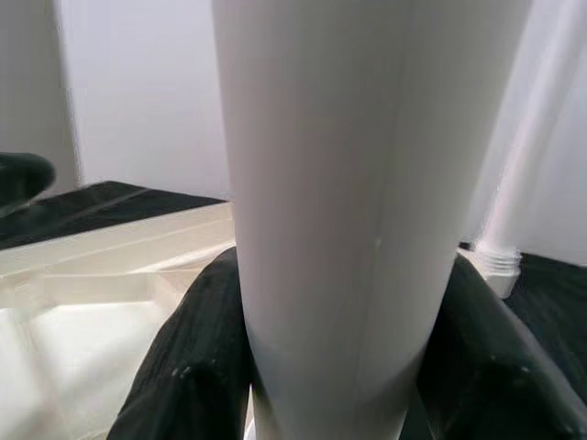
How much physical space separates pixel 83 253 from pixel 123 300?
0.09 metres

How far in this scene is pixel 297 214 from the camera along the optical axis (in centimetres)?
5.2

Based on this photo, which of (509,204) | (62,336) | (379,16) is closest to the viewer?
(379,16)

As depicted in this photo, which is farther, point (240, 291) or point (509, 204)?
point (509, 204)

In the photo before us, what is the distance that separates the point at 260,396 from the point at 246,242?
0.03m

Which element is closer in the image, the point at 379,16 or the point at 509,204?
the point at 379,16

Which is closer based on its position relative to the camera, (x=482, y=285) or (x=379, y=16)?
(x=379, y=16)

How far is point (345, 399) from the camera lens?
0.200 feet

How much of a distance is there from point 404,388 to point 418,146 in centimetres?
4.2

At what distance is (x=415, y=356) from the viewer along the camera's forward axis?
0.06 m

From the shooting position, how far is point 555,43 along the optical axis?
34.2cm

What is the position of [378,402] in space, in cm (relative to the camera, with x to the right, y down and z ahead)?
(1.4, 3.1, 6.3)

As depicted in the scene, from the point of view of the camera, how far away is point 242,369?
0.204 feet

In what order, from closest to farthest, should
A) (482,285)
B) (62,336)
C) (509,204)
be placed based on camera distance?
1. (482,285)
2. (62,336)
3. (509,204)

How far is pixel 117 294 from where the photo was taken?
34.3 centimetres

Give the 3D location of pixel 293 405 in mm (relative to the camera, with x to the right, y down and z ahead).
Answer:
(0, 32, 63)

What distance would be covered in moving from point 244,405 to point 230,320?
0.02 meters

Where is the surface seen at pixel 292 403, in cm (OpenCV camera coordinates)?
(0.0, 3.2, 6.3)

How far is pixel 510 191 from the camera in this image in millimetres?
396

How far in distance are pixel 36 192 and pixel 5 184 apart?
1.6 centimetres

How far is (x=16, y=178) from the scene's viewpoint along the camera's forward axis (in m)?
0.17

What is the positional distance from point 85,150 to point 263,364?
88.3 centimetres

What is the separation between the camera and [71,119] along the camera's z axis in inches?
31.27
